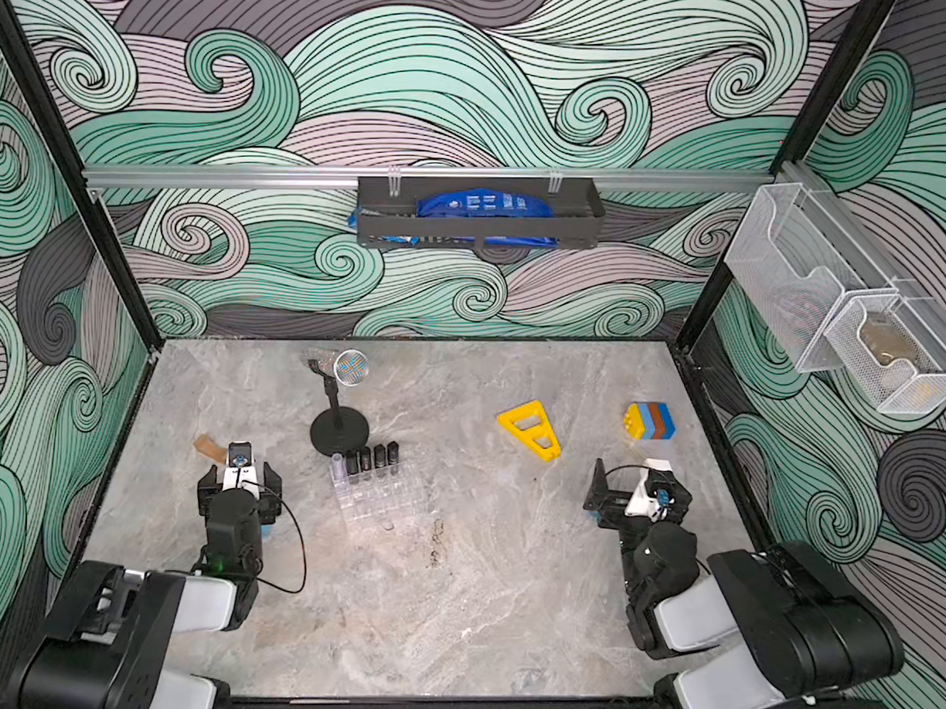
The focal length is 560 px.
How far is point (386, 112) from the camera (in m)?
0.901
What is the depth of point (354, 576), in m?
0.893
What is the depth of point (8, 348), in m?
0.816
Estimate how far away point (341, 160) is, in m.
0.968
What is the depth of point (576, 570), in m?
0.913
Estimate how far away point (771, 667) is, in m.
0.474
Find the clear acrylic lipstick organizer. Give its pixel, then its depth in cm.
(366, 498), 95.6 cm
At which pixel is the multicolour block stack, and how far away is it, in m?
(641, 421), 1.071 m
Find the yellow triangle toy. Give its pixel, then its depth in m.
(532, 435), 1.057 m
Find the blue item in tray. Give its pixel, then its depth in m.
(480, 201), 0.945 m
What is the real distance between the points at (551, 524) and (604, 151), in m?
0.643
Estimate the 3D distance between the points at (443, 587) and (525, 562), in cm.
14.2
